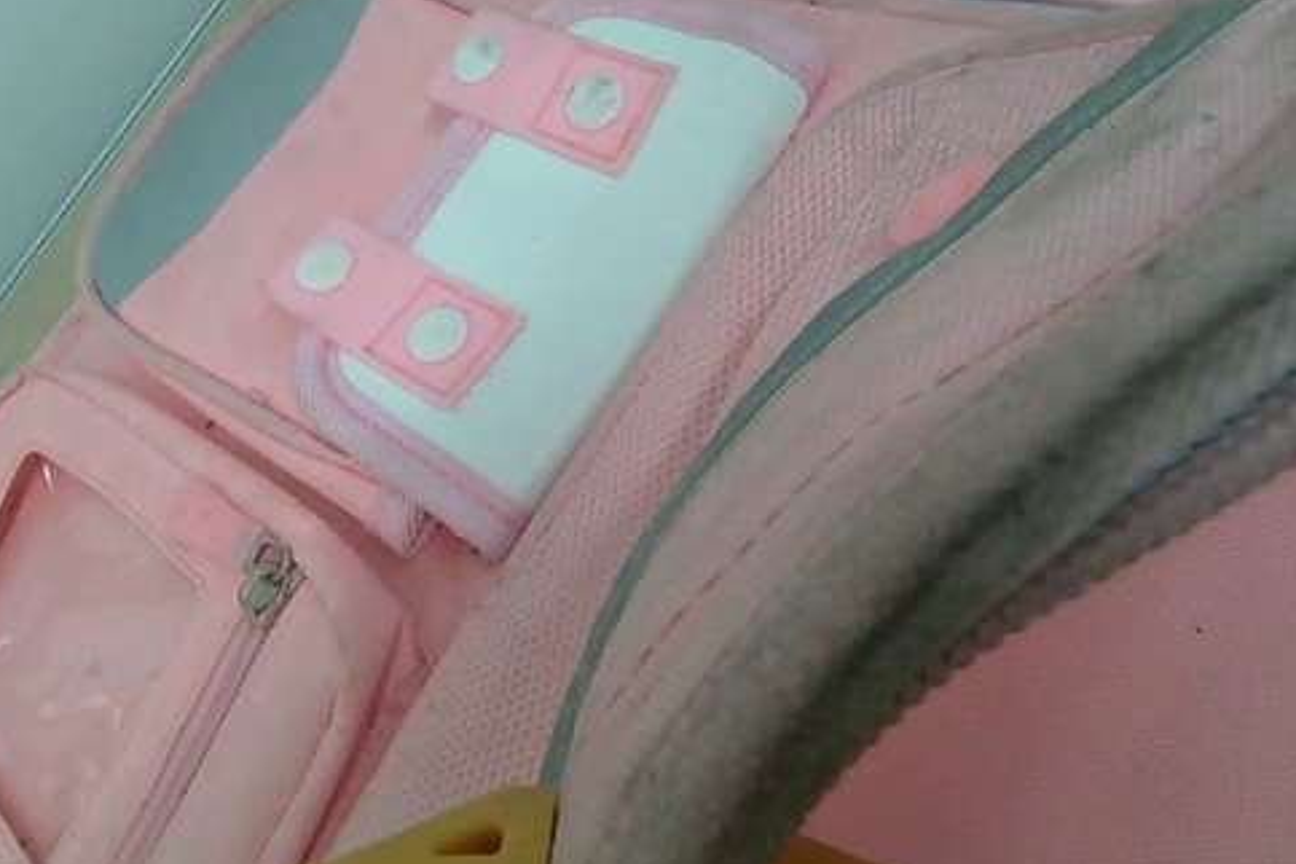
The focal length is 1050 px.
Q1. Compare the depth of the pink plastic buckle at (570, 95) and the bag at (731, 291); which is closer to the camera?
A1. The bag

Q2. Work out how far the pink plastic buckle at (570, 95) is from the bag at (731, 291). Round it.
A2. 7 centimetres

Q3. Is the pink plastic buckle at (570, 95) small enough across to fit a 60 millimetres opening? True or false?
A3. True

